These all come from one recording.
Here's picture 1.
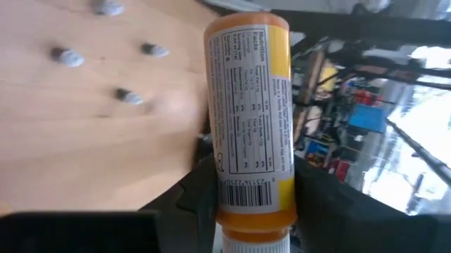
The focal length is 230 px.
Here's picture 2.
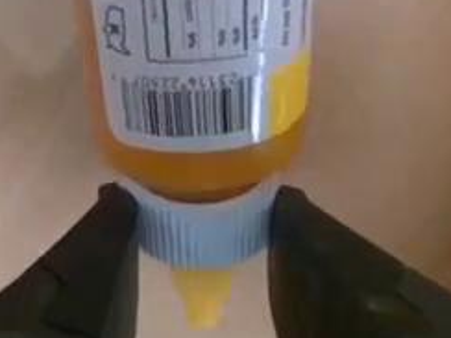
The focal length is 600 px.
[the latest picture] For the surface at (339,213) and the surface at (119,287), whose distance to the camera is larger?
The surface at (339,213).
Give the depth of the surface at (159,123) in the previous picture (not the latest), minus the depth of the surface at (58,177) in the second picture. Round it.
35 cm.
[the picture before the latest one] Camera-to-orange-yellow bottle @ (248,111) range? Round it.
8 cm.
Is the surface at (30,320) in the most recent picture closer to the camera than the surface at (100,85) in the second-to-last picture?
Yes.
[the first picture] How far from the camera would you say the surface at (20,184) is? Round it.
29 cm.
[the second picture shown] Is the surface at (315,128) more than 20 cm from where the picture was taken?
No.
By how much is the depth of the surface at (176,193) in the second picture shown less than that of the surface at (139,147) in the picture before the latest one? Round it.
35 cm.
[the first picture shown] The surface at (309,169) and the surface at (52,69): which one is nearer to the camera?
The surface at (309,169).
